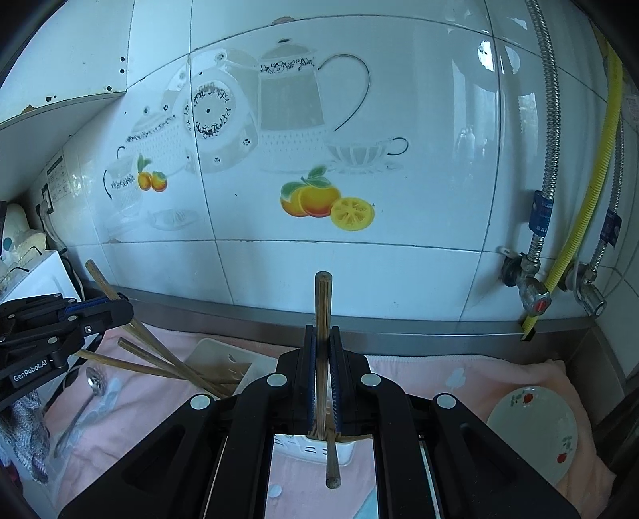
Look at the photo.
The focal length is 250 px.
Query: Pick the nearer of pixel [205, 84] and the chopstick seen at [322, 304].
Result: the chopstick seen at [322, 304]
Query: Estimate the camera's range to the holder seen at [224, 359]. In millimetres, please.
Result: 265 mm
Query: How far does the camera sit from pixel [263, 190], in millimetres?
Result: 253 mm
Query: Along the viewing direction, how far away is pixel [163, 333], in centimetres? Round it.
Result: 40 cm
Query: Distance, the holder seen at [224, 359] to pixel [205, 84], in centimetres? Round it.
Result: 32 cm
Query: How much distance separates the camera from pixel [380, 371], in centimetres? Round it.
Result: 32 cm
